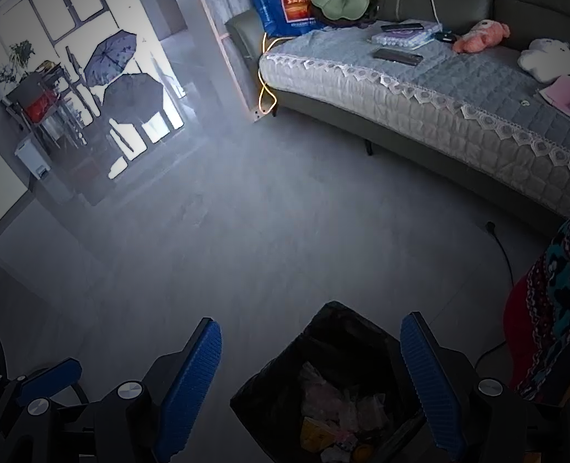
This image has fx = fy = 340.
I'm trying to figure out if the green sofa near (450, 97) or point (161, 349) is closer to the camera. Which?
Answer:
green sofa near (450, 97)
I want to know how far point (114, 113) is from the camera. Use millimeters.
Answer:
2905
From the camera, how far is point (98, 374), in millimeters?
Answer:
1066
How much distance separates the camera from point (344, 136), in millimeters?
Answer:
1468
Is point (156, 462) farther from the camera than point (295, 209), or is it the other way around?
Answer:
point (295, 209)
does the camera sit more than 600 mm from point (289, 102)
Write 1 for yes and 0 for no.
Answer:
1
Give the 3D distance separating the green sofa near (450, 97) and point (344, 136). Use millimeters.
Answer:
728
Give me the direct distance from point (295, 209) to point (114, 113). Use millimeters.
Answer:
2612
